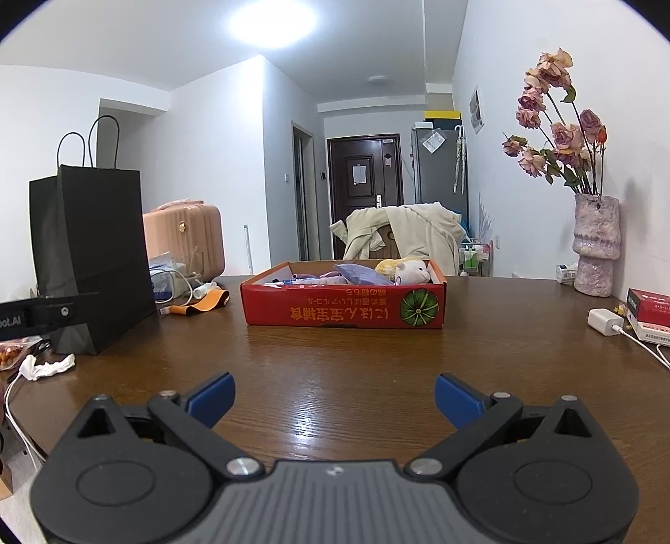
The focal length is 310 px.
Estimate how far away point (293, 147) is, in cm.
365.3
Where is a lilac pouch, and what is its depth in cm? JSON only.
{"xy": [356, 274], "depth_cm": 54.3}
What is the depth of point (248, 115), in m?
2.675
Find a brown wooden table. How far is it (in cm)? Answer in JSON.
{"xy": [335, 368], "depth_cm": 36.3}
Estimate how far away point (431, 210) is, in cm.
125.0
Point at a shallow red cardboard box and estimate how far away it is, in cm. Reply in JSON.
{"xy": [344, 312], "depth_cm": 47.3}
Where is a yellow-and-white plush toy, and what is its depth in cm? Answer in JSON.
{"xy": [408, 269], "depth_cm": 53.2}
